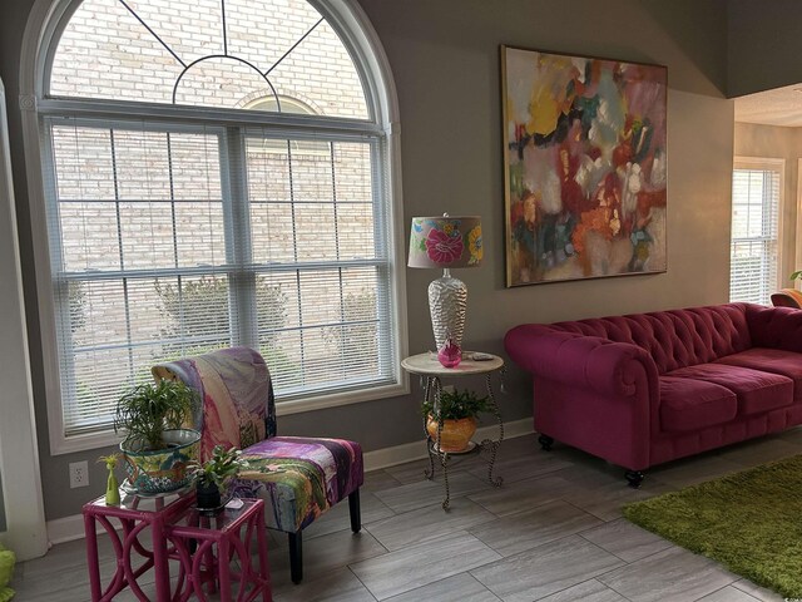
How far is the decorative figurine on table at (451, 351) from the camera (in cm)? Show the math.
Edge pixels: (449, 337), (449, 368)
Real size: about 15.6 cm
Size in the image = 368 - 337 = 31 px
Focal length: about 620 px
Distance from the camera = focal length * real size / size in the image = 620 * 15.6 / 31 = 312.0 cm
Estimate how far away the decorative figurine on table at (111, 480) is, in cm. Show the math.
Edge pixels: (109, 454), (112, 506)
Real size: about 17.8 cm
Size in the image = sqrt((112 - 109)^2 + (506 - 454)^2) = 52 px
Distance from the camera = focal length * real size / size in the image = 620 * 17.8 / 52 = 212.2 cm
